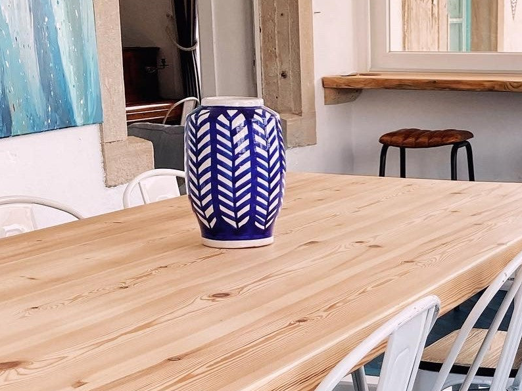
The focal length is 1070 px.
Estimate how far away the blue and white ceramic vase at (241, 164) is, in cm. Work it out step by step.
Edges: (235, 97), (235, 248)
True size ≈ 29.2 cm
Size in the image = 248 − 97 = 151 px
Distance from the camera = focal length × true size ÷ size in the image = 1070 × 29.2 ÷ 151 = 206.9 cm
